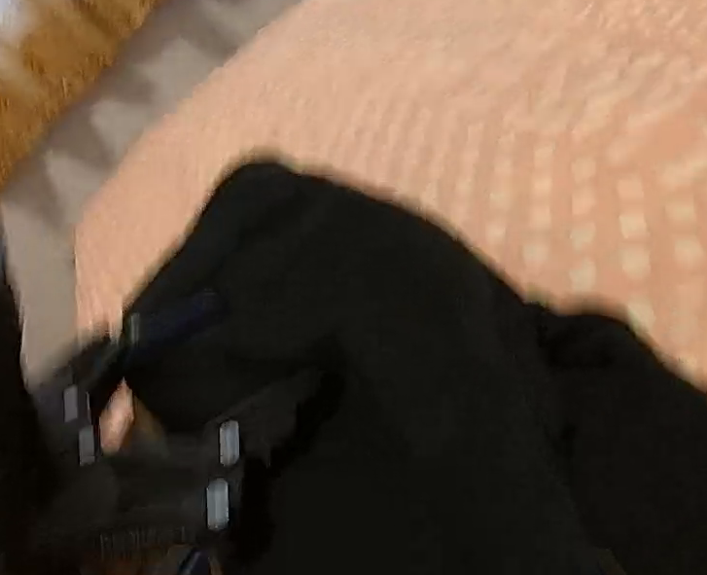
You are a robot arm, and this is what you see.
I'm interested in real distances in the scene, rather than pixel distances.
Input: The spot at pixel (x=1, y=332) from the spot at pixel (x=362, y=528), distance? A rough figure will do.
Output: Approximately 12 cm.
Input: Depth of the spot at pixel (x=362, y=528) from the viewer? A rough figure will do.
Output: Close to 16 cm.
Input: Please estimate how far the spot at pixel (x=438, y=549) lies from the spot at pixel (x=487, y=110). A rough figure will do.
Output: Roughly 20 cm.
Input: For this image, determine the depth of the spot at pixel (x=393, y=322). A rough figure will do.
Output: Around 19 cm.
